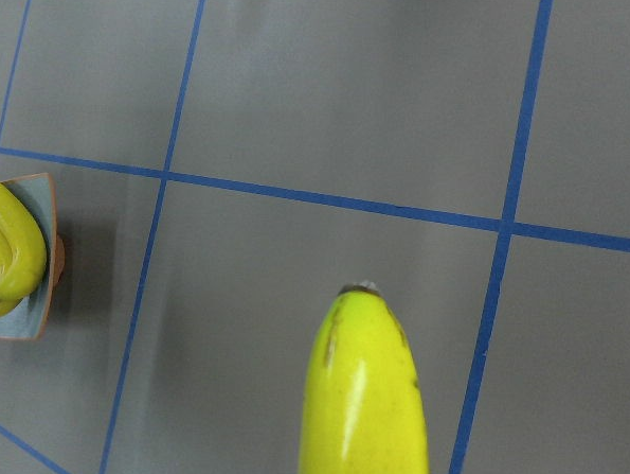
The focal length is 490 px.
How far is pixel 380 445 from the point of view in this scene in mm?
139

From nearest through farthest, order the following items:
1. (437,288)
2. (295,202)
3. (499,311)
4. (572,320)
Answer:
(572,320), (499,311), (437,288), (295,202)

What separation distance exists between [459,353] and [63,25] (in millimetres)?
741

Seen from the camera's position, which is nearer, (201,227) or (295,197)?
(295,197)

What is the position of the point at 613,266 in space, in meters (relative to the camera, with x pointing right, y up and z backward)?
(0.220, -0.022, -0.357)

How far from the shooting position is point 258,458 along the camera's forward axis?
1.606 ft

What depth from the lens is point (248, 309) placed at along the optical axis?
51.7cm

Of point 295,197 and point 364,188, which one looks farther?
point 295,197

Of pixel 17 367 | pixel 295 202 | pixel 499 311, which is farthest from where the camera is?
pixel 17 367

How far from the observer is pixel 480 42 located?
0.424 meters

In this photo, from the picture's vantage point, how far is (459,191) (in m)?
0.420

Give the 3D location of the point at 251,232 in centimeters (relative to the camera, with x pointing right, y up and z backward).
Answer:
(-6.8, 0.5, -52.6)

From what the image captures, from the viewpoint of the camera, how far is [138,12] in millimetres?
663

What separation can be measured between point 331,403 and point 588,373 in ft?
0.961

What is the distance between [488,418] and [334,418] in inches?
11.52

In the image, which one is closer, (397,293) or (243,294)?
(397,293)

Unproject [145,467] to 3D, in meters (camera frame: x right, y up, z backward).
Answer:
(-0.195, -0.265, -0.564)

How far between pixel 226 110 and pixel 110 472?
1.492 ft

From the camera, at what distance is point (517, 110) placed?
40.3 centimetres

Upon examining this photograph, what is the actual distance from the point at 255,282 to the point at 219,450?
7.09 inches

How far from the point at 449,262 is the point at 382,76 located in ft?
0.621

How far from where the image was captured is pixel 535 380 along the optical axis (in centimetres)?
37.4

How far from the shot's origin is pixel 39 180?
0.626 metres
